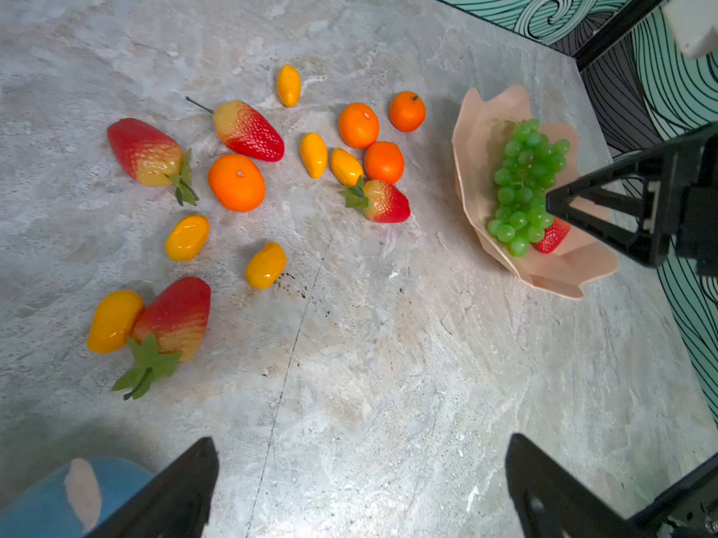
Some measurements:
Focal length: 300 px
From the surface at (361,228) to the surface at (89,131) it is 22.9 cm.
The distance from the camera to the surface at (558,247) is 37.8 cm.
Between the surface at (523,273) and the surface at (89,131), the one lying at greater depth is the surface at (523,273).
Measured from the camera, the surface at (472,157) is 37.7 cm away.
